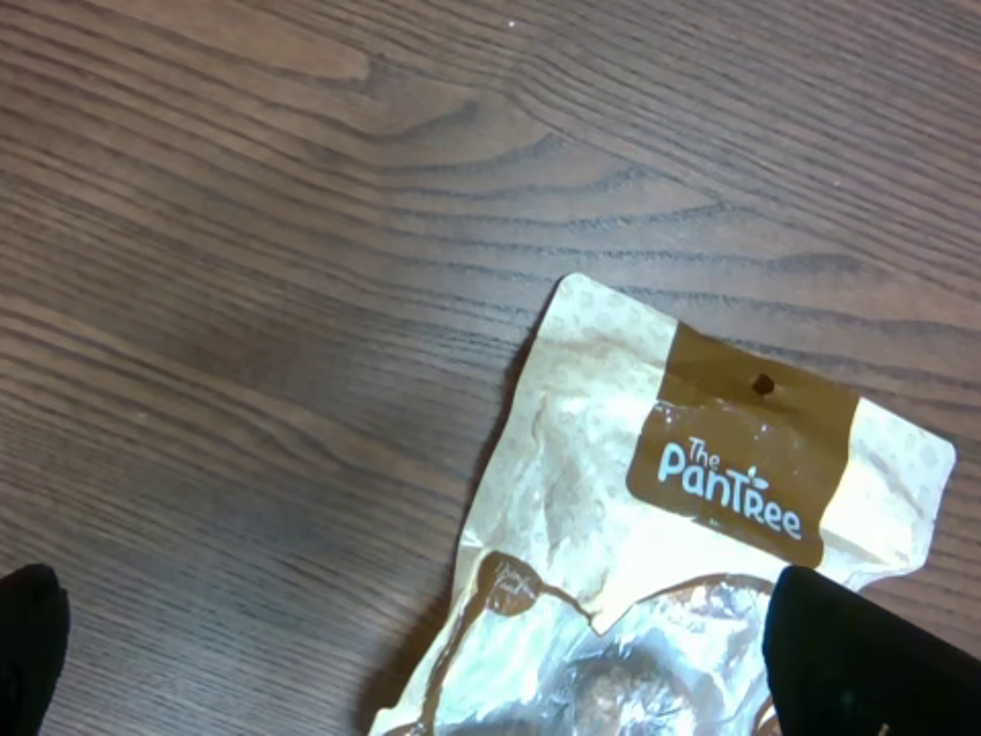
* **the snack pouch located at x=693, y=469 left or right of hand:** right
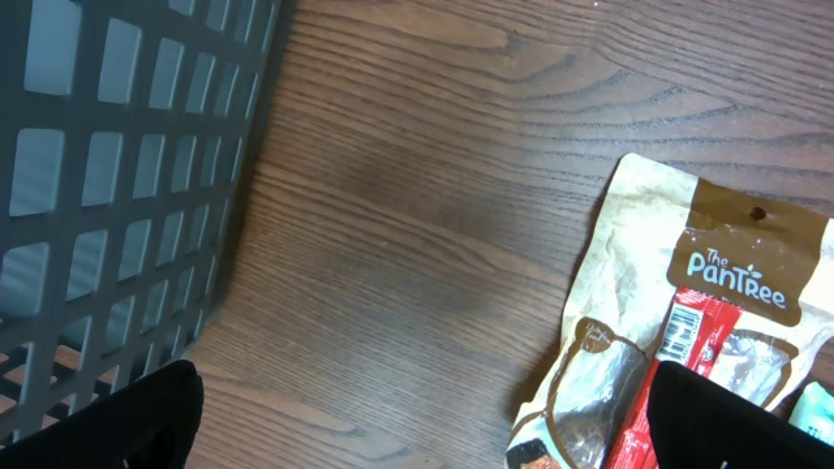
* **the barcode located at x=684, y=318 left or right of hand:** right
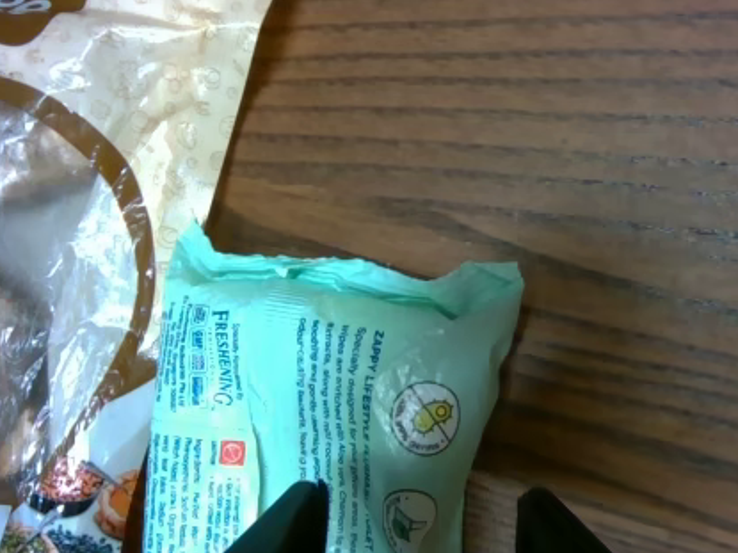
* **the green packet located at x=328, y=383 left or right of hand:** left
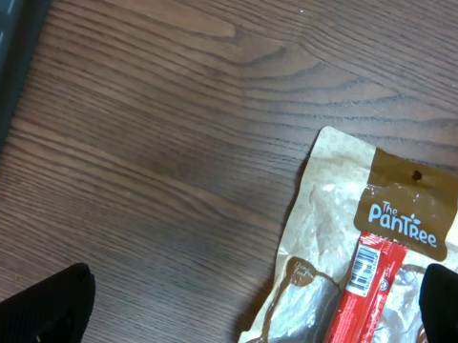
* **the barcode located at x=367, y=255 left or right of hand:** right
